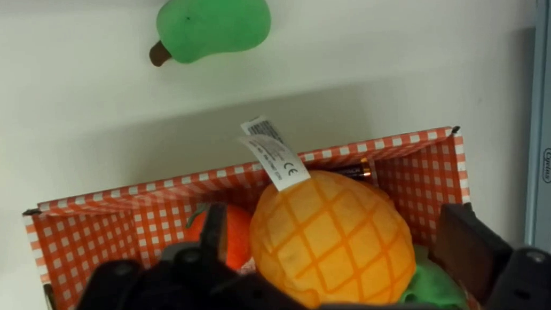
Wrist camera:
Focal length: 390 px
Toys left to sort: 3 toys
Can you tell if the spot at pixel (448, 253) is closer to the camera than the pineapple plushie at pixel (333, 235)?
yes
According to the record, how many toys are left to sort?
3 toys
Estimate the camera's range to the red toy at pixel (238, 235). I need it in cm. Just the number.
26.3
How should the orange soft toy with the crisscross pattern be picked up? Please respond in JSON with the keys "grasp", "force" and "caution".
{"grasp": "hold the rounded body from opposite sides", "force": "gentle", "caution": "avoid pulling on the attached white tag"}
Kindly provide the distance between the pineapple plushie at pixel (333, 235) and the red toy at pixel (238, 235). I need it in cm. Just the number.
8.5
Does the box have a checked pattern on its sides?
Yes, the sides of the box have a red and white checked pattern.
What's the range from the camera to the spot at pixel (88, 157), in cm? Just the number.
31.8
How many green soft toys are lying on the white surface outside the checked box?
One green toy
